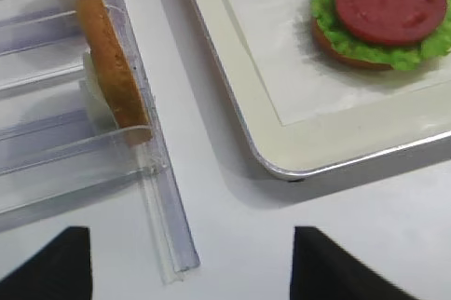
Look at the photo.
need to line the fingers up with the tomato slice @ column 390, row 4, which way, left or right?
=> right
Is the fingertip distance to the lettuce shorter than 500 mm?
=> yes
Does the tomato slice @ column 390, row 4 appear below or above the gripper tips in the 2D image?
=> above
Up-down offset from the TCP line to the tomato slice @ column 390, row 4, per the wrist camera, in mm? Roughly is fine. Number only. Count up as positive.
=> 48
